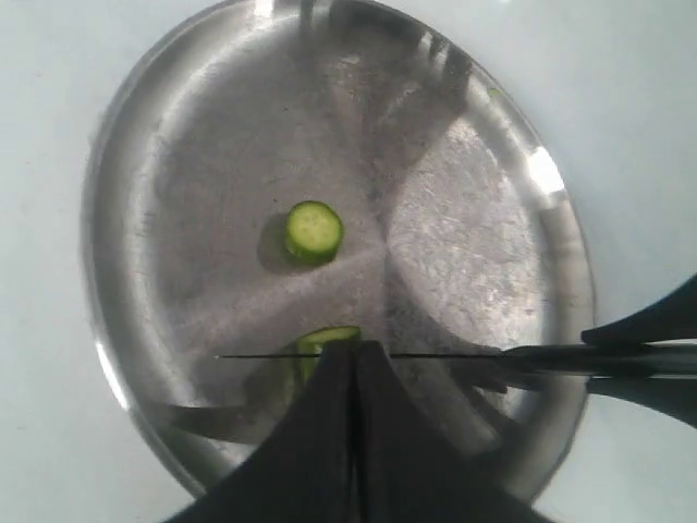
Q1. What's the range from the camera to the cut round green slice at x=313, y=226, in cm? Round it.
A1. 22 cm

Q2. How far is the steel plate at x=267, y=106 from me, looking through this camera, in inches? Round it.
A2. 10 in

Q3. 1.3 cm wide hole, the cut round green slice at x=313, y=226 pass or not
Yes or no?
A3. No

